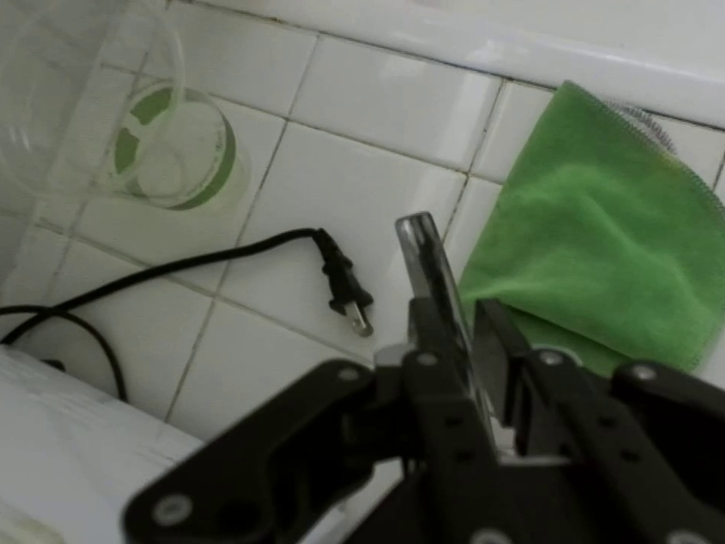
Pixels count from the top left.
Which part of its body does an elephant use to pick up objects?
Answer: Its trunk.
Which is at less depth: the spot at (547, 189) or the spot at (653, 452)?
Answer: spot at (653, 452)
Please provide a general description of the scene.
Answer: The photo shows a white tiled surface viewed from above, with a dark gripper in the foreground. A folded green cloth lies on the right, while a black electrical cord and clear containers, one with green markings, are on the left. Part of a white object is visible at the lower left.
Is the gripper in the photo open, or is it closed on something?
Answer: The gripper is closed on a slender, shiny metal object.
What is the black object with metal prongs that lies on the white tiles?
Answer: It is an electrical power plug attached to a cord.
